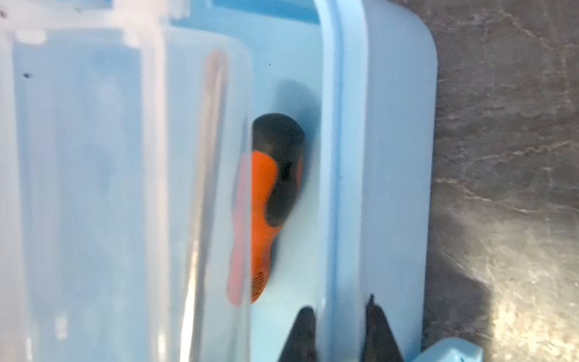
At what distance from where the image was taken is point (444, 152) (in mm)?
138

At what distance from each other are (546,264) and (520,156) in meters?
0.035

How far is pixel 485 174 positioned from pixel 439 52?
0.142 feet

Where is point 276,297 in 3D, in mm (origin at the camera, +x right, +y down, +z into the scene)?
(-5, 49, 196)

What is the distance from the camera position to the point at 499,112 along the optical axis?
0.124m

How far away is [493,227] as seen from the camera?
0.439 feet

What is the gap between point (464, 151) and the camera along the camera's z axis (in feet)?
0.438

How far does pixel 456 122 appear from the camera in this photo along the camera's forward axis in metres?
0.132

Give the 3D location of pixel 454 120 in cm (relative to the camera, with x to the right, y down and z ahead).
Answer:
(6.0, -2.0, 13.3)

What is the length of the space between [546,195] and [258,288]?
12.8 centimetres

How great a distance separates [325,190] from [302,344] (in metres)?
0.031

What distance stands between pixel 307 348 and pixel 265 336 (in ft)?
0.395

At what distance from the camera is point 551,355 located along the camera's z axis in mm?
133

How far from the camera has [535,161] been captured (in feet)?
0.397

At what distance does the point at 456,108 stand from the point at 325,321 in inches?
3.34

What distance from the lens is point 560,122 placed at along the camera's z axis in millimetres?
114

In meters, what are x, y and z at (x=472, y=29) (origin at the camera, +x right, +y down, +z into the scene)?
(0.063, -0.048, 0.122)

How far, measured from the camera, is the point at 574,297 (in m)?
0.124
